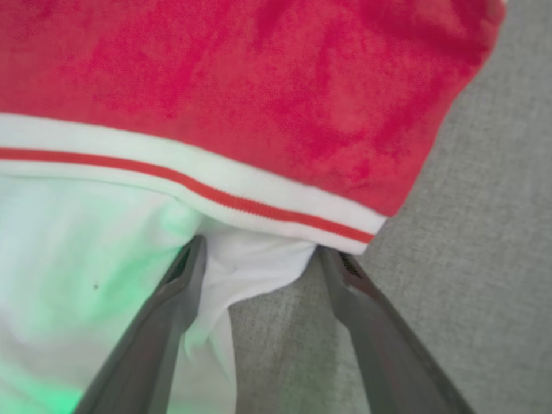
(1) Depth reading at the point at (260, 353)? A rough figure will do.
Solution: 0.11 meters
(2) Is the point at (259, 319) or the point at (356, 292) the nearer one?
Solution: The point at (356, 292)
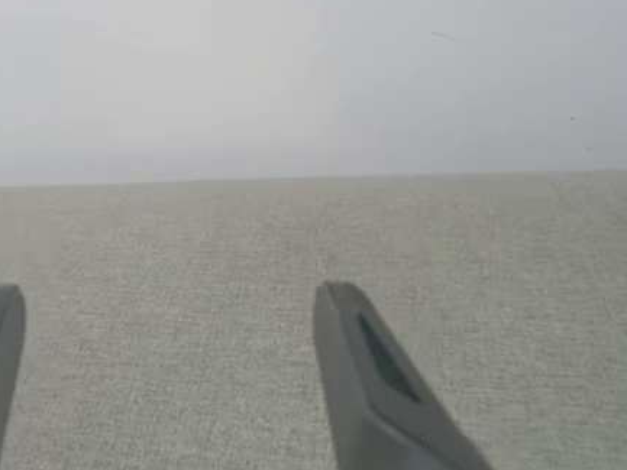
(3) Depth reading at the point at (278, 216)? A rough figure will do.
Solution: 0.35 meters
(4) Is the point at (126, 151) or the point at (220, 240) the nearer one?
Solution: The point at (220, 240)
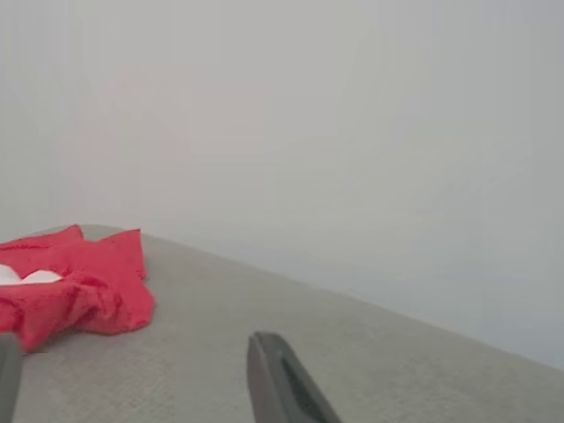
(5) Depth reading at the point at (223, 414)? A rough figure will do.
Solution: 0.30 meters
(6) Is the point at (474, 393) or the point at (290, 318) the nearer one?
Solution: The point at (474, 393)
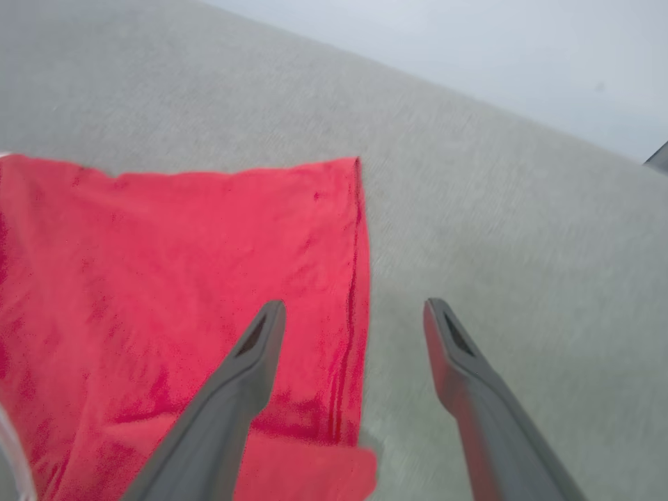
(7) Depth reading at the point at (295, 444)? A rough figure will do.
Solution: 0.22 meters
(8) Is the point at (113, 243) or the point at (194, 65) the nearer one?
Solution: The point at (113, 243)
